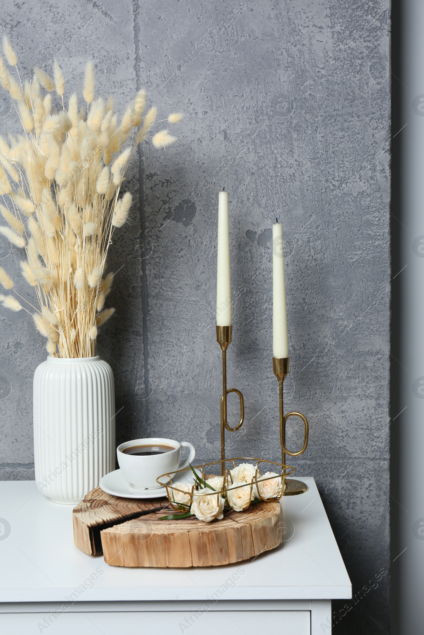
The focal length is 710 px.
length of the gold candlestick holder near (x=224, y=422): 22.2 centimetres
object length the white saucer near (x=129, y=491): 12.8 centimetres
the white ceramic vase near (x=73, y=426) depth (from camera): 103.9 centimetres
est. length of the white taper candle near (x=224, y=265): 19.9 centimetres
